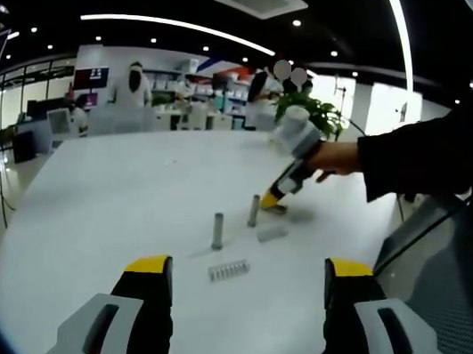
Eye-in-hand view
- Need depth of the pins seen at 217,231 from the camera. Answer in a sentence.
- The distance from the camera to the pins seen at 217,231 is 25.1 cm.
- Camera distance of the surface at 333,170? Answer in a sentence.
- The camera sees the surface at 333,170 at a depth of 30.7 cm.
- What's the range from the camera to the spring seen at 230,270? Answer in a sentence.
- The depth of the spring seen at 230,270 is 22.7 cm.
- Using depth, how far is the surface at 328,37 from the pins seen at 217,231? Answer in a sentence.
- Measured in 3D, the distance from the surface at 328,37 to the pins seen at 217,231 is 450.3 cm.
